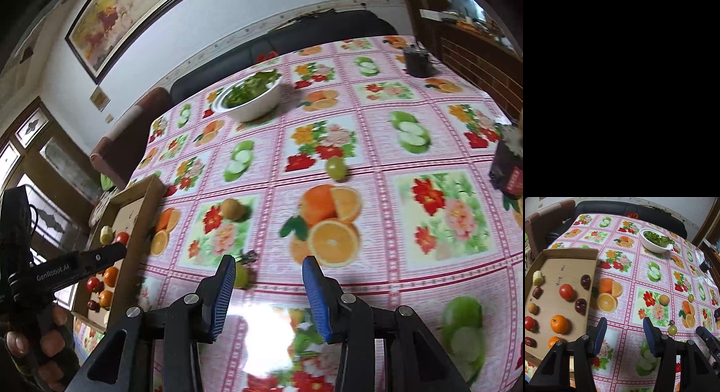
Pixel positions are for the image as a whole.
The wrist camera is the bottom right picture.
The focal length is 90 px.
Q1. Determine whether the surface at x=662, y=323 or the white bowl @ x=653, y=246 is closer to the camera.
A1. That would be the surface at x=662, y=323.

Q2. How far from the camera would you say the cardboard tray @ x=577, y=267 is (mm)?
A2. Somewhere near 227 millimeters.

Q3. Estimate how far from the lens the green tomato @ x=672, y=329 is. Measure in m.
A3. 0.178 meters or so.

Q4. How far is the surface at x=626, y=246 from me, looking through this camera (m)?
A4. 0.310 meters, roughly.

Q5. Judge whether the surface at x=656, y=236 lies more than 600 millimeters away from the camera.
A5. no

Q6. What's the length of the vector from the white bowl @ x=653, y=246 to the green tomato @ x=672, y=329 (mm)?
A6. That's roughly 271 millimeters.

